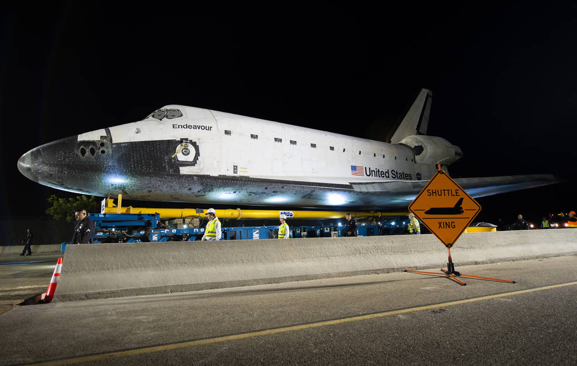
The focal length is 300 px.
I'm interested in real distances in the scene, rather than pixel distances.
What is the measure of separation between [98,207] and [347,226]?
25.1 metres

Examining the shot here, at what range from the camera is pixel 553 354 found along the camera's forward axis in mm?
1957

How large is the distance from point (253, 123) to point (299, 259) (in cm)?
560

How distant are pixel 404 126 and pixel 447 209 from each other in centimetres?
1258

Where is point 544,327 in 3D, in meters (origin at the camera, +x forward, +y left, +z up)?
(2.51, -2.14, -1.21)

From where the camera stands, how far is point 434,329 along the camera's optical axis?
250 cm

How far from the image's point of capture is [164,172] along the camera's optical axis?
26.9 ft

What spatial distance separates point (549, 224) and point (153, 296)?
23.1 metres

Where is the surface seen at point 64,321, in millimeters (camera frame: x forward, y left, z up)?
(3012, 2257, -1391)

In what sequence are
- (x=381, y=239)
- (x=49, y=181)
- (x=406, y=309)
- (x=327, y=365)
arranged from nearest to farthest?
(x=327, y=365) → (x=406, y=309) → (x=381, y=239) → (x=49, y=181)

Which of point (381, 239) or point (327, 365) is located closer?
point (327, 365)

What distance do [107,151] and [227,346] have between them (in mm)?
7210

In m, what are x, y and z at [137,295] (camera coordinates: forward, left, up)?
(4.28, 2.15, -1.61)

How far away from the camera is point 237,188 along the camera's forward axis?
9.13m

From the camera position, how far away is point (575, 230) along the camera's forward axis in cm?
924

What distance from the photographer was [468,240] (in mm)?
7141

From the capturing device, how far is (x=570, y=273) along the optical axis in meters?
5.47

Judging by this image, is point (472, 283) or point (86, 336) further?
point (472, 283)

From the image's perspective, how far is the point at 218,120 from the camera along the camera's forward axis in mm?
9148

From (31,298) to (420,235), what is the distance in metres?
7.06

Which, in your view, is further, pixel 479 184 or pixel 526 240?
pixel 479 184

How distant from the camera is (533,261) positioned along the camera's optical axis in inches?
300

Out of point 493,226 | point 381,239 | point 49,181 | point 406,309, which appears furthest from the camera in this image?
point 493,226
